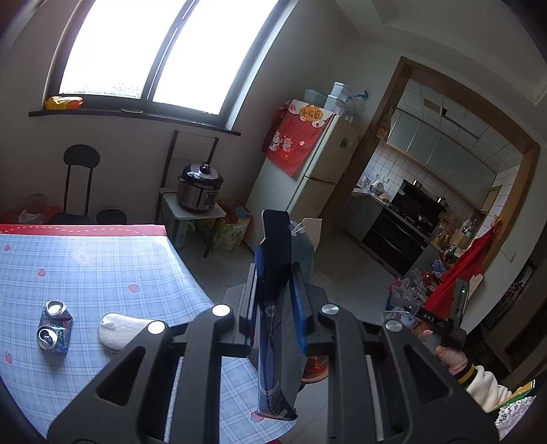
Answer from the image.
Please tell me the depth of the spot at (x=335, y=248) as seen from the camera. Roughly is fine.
The depth is 108 in.
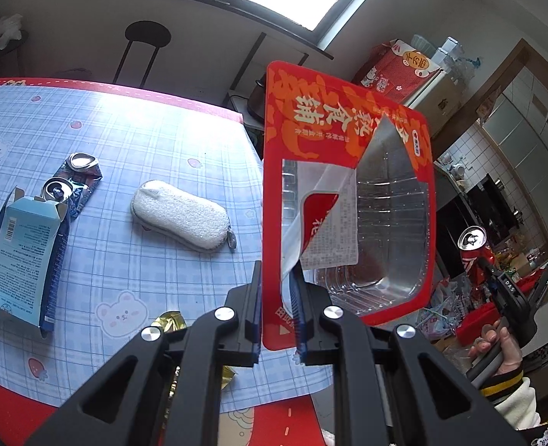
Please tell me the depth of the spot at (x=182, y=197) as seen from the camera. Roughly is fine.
The depth is 14 in.
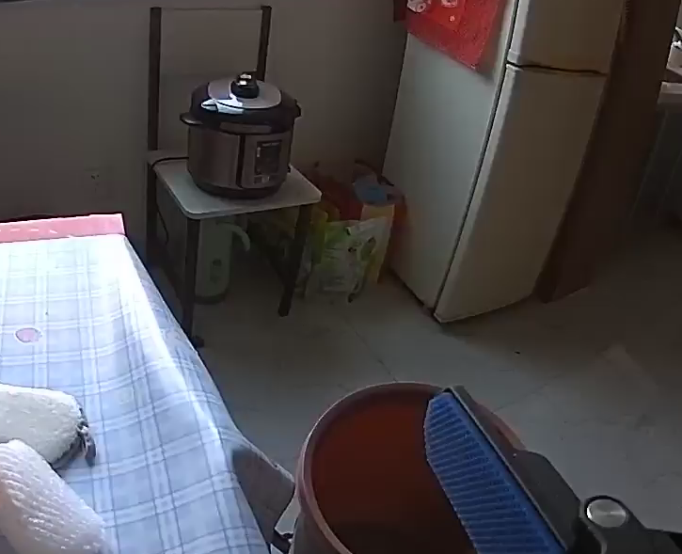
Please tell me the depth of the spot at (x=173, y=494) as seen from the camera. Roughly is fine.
The depth is 17 in.
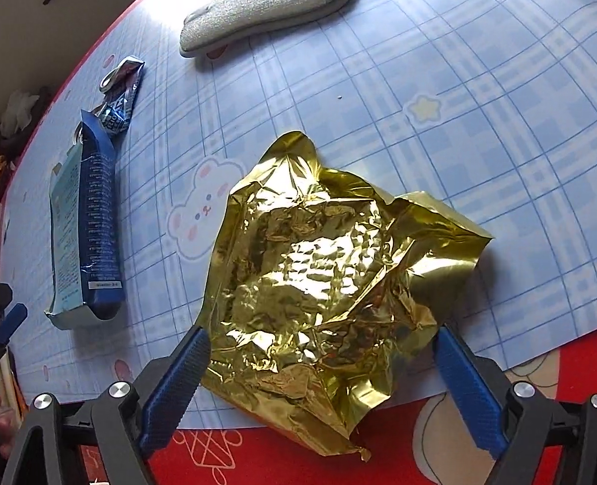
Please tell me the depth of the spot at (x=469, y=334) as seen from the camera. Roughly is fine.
The depth is 4 in.
